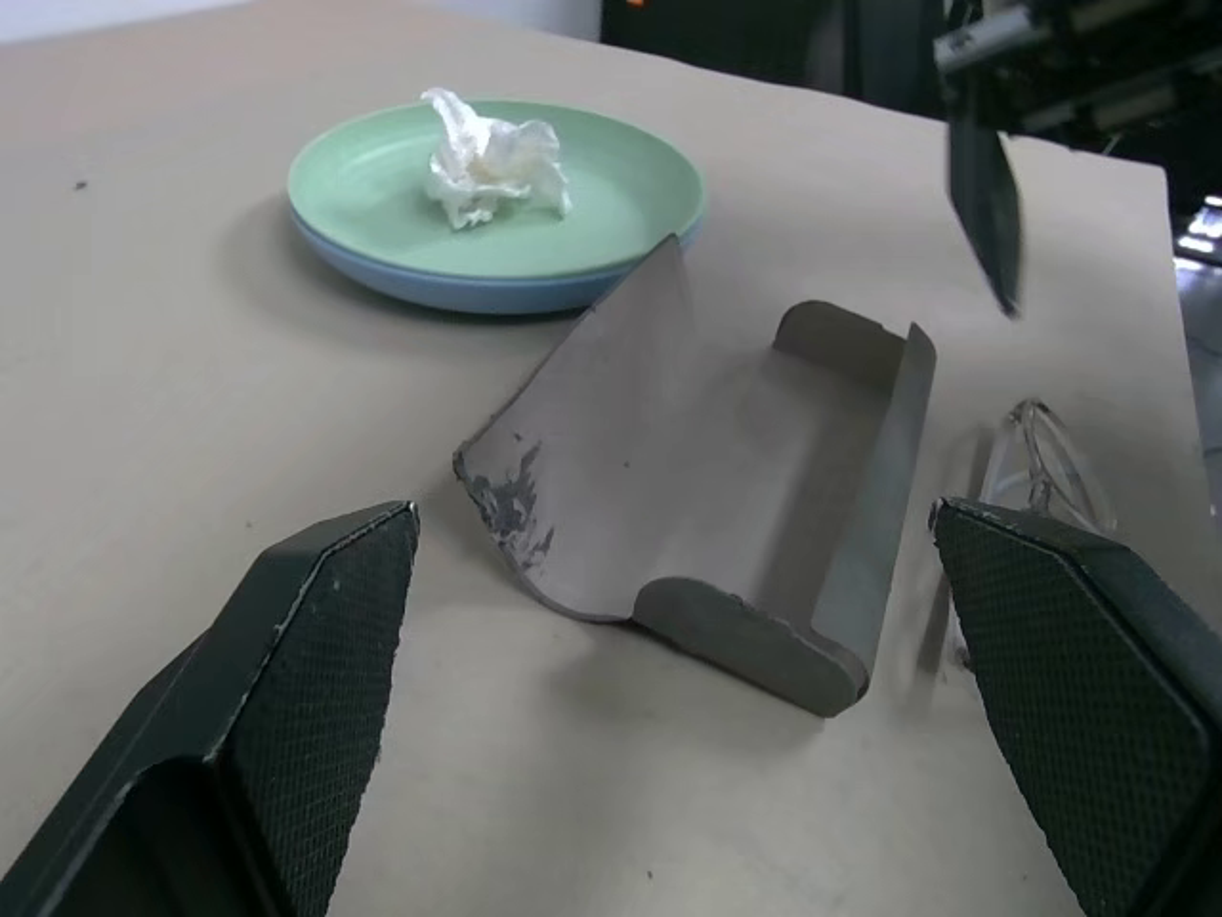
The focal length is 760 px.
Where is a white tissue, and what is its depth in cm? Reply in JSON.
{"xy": [489, 161], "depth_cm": 34.6}
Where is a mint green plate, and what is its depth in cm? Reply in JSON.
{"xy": [358, 180], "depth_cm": 36.0}
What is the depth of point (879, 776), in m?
0.17
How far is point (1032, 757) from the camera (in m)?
0.08
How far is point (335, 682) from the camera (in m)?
0.07
